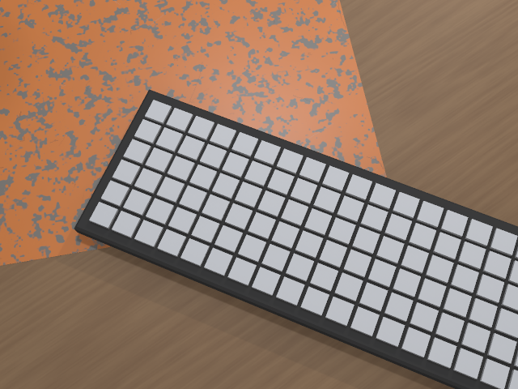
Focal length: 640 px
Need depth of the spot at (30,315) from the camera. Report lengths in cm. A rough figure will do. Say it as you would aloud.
Forty-seven centimetres.
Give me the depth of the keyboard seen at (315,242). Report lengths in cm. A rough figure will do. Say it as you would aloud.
Forty-seven centimetres.
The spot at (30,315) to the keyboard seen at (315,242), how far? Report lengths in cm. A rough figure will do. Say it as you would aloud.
Twenty-two centimetres.
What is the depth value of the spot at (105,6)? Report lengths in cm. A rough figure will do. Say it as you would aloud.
Fifty-seven centimetres.
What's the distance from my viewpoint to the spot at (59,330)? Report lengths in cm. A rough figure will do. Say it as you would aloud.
Forty-seven centimetres.
